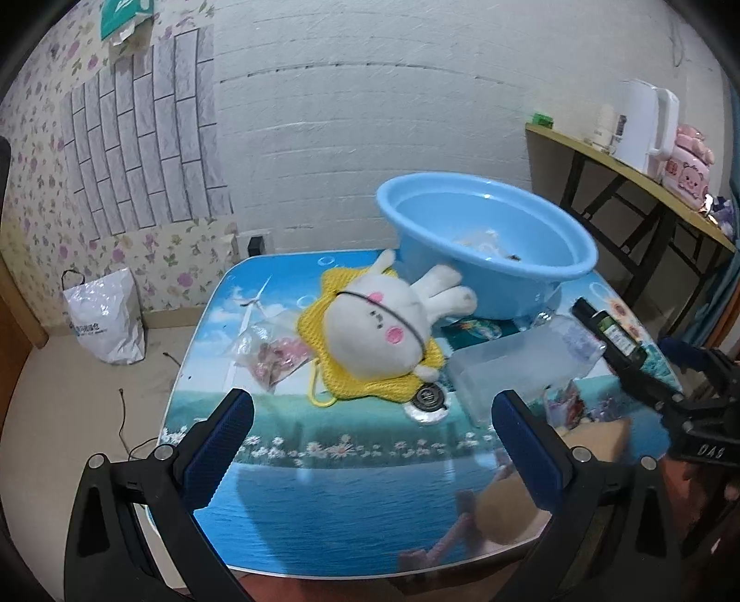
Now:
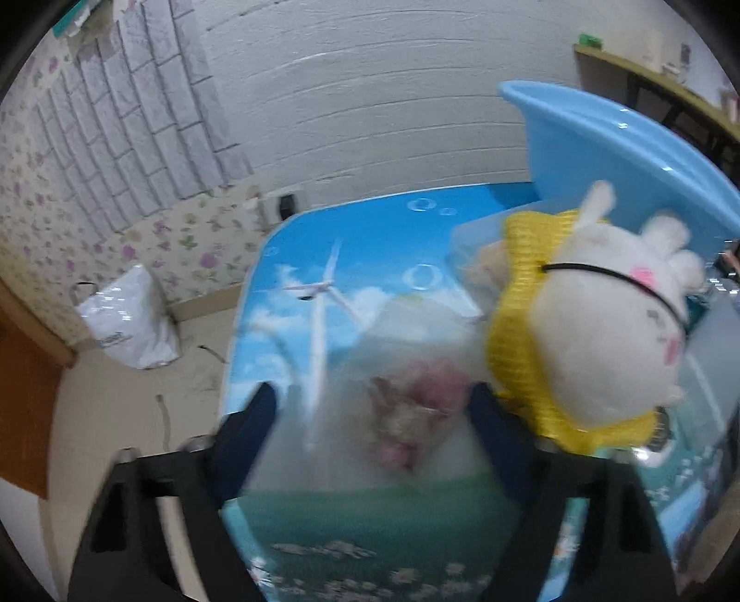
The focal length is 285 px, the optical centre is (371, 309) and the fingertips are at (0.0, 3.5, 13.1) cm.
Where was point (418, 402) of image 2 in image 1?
[280, 356]
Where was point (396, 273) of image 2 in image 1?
[294, 299]
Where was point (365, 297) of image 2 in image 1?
[273, 308]
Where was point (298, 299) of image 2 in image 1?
[238, 305]
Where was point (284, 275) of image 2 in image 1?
[234, 292]
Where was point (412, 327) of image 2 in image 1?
[290, 322]
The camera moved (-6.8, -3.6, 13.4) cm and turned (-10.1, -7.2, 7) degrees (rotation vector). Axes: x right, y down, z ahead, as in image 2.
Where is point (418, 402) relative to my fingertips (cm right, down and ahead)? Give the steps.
In image 1: (280, 356)
Lens distortion: too large to triangulate
Depth by eye ~ 12.3 cm
Right of the camera ~ 2.1 cm
Down from the camera ~ 4.2 cm
Offset = (right, down, depth) - fingertips = (2.1, 4.2, 12.3) - (0.0, 3.5, 13.1) = (2.1, 0.7, -0.8) cm
Would the fingertips close on that exact spot? maybe
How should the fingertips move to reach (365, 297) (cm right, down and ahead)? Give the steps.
In image 1: (273, 308)
Lens distortion: too large to triangulate
Depth by eye ~ 17.0 cm
Right of the camera = (x - centre x) * depth / focal length = (365 - 371) * 17.0 / 285 = -0.4 cm
Down from the camera = (y - centre y) * depth / focal length = (297 - 309) * 17.0 / 285 = -0.7 cm
Offset = (right, down, depth) - fingertips = (-0.4, -0.7, 17.0) - (0.0, 3.5, 13.1) = (-0.4, -4.2, 3.9) cm
Would the fingertips close on that exact spot? no
